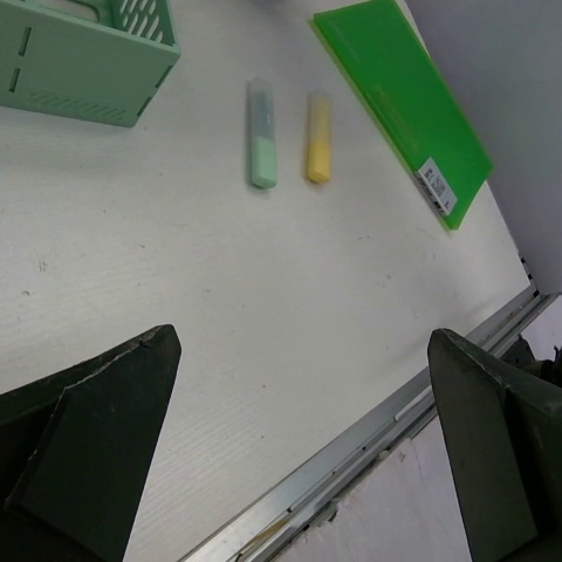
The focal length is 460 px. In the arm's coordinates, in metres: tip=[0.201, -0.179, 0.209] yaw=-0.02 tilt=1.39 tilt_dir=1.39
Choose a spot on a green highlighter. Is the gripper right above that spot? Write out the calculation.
Green highlighter: at (262, 149)
Spot straight below the gripper: (106, 414)
Gap right in the image ≈ 0.080 m
Gap up in the image ≈ 0.238 m
Image right, in the arm's axes = (cos(yaw), sin(yaw)) = (cos(-0.02), sin(-0.02)) = (1.000, -0.020)
Image up, in the arm's axes = (-sin(yaw), cos(yaw)) = (0.020, 1.000)
Move = gap right × image right + gap up × image up = 0.080 × (1.000, -0.020) + 0.238 × (0.020, 1.000) = (0.085, 0.236) m
New position = tip + move = (0.201, -0.179) + (0.085, 0.236) = (0.286, 0.057) m
Length of the move = √(0.085² + 0.236²) = 0.251 m
Lined up (within 0.02 m)? 0.251 ≥ 0.02, so no
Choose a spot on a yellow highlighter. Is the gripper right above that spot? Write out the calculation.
Yellow highlighter: at (320, 102)
Spot straight below the gripper: (106, 414)
Gap right in the image ≈ 0.146 m
Gap up in the image ≈ 0.341 m
Image right, in the arm's axes = (cos(yaw), sin(yaw)) = (cos(-0.02), sin(-0.02)) = (1.000, -0.020)
Image up, in the arm's axes = (-sin(yaw), cos(yaw)) = (0.020, 1.000)
Move = gap right × image right + gap up × image up = 0.146 × (1.000, -0.020) + 0.341 × (0.020, 1.000) = (0.153, 0.338) m
New position = tip + move = (0.201, -0.179) + (0.153, 0.338) = (0.354, 0.159) m
Length of the move = √(0.153² + 0.338²) = 0.371 m
Lined up (within 0.02 m)? 0.371 ≥ 0.02, so no
